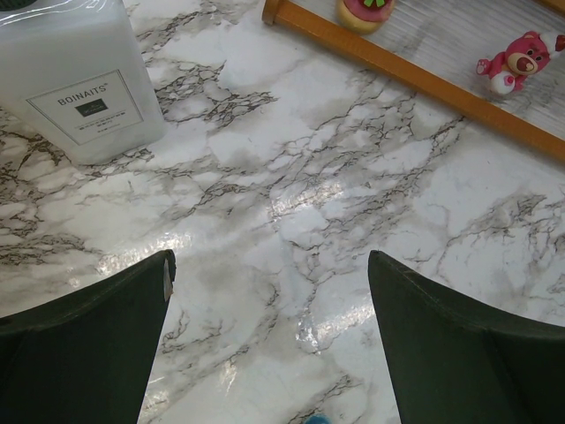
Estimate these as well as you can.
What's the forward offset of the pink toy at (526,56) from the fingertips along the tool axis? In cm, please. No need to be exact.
23cm
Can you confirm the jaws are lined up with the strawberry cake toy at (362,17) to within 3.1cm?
no
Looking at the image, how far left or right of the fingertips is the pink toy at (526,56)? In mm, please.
right by 225mm
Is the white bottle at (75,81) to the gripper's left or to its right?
left
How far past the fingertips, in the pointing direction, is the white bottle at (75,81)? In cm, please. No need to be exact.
8cm
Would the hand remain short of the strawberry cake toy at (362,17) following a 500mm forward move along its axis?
no
